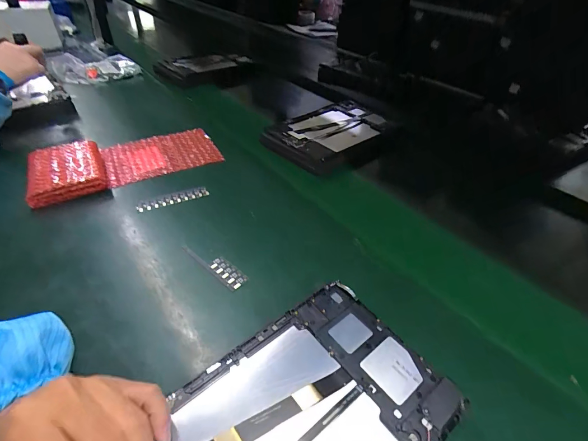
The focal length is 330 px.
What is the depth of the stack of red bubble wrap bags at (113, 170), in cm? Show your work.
Endpoints: (25, 188), (212, 141)
Physical size ≈ 31.2 cm
Size in the image = sqrt((212 - 25)^2 + (188 - 141)^2) = 193 px
Distance = focal length * physical size / size in the image = 330 * 31.2 / 193 = 53.3 cm
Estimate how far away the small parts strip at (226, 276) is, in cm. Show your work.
Endpoints: (213, 260), (242, 286)
Physical size ≈ 4.4 cm
Size in the image = sqrt((242 - 213)^2 + (286 - 260)^2) = 39 px
Distance = focal length * physical size / size in the image = 330 * 4.4 / 39 = 37.2 cm
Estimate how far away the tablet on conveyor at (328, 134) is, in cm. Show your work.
Endpoints: (260, 141), (395, 128)
Physical size ≈ 26.2 cm
Size in the image = sqrt((395 - 260)^2 + (141 - 128)^2) = 136 px
Distance = focal length * physical size / size in the image = 330 * 26.2 / 136 = 63.6 cm
